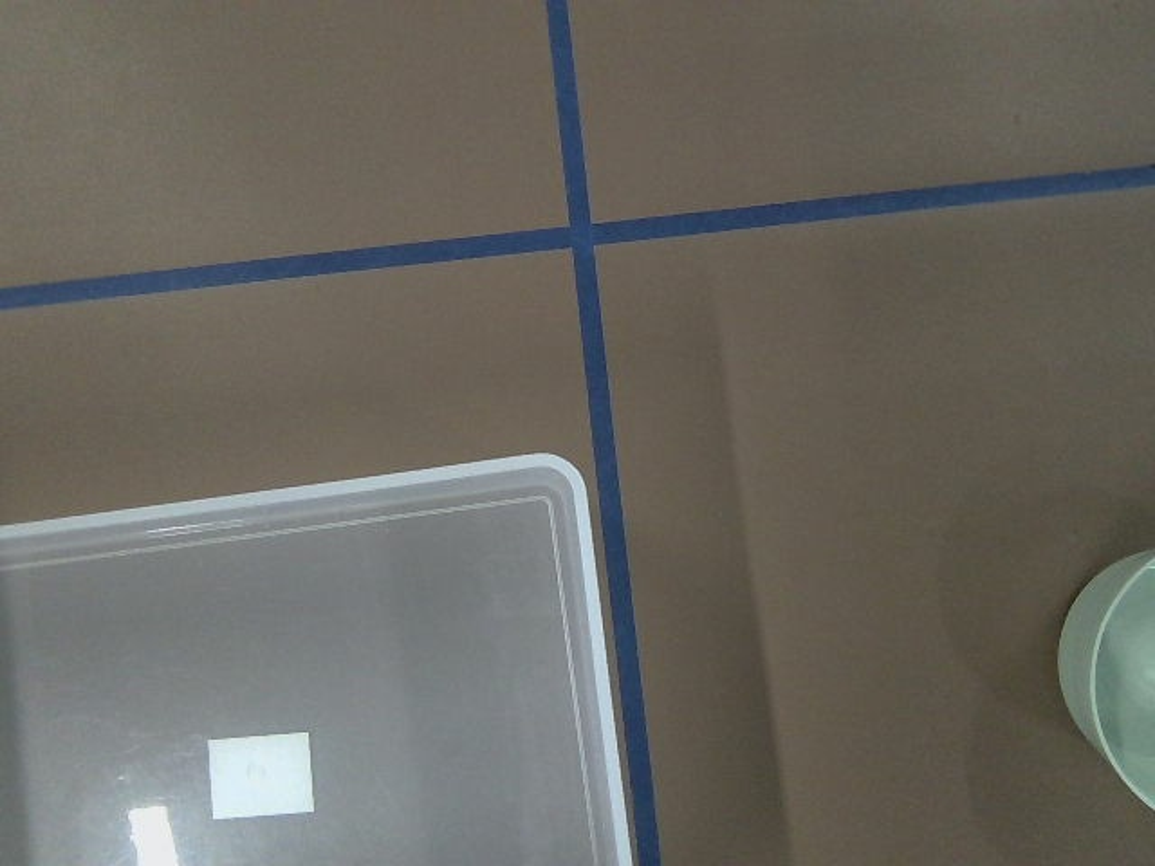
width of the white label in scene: 4.6 cm
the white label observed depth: 37.1 cm
